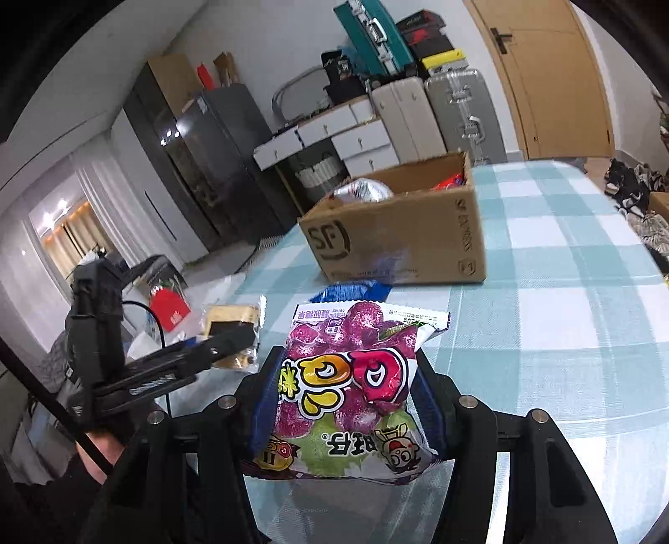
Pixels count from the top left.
Query: Can you tell how far point (512, 124) is from the camera?
Result: 145 centimetres
Query: What depth does the camera see point (313, 319) at?
Result: 13 centimetres
Query: what is distance between point (178, 152) and point (313, 319)
Result: 311 centimetres
Query: How much distance separates the camera from point (269, 183)?
Result: 217 centimetres
Query: depth of point (378, 332)
Result: 12 centimetres
